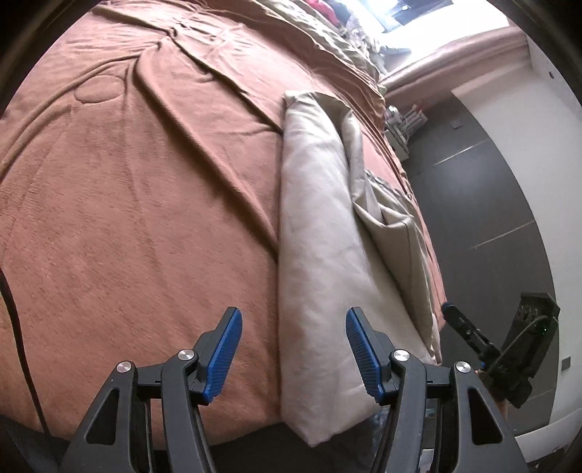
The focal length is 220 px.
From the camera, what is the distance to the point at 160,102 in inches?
5.05

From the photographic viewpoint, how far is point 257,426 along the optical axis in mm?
111

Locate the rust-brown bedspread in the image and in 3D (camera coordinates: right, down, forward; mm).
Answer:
[145,174], at (-95, -49, 114)

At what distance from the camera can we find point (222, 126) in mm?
176

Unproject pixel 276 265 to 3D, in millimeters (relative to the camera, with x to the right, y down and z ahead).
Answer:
(-13, 10, 168)

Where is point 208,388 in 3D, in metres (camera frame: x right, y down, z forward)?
(-0.028, 0.046, 0.061)

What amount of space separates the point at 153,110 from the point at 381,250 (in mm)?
231

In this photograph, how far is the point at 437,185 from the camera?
138.6 cm

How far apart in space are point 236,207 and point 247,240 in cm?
2.6

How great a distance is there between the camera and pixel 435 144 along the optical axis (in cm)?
139.5

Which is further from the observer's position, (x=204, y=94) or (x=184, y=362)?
(x=204, y=94)

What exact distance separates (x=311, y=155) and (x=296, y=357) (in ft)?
0.525

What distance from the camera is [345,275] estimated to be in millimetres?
149

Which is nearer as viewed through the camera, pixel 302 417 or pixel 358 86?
pixel 302 417

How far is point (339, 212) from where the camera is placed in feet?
0.535

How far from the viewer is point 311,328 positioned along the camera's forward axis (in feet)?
0.432

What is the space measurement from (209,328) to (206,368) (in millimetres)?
52

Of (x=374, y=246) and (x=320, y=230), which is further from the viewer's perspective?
(x=374, y=246)
